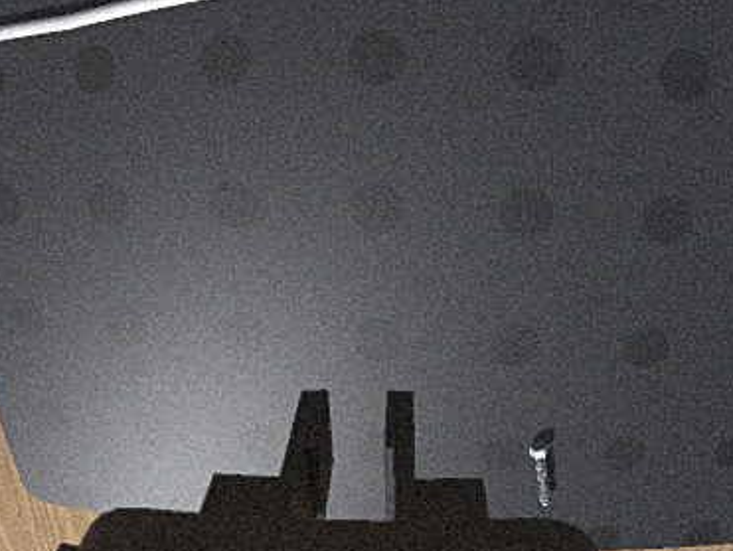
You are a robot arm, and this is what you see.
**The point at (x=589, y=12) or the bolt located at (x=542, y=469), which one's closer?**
The point at (x=589, y=12)

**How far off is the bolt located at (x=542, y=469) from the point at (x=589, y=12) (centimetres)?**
~16.0 centimeters

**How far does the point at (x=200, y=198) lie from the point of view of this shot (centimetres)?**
~21.1 centimeters

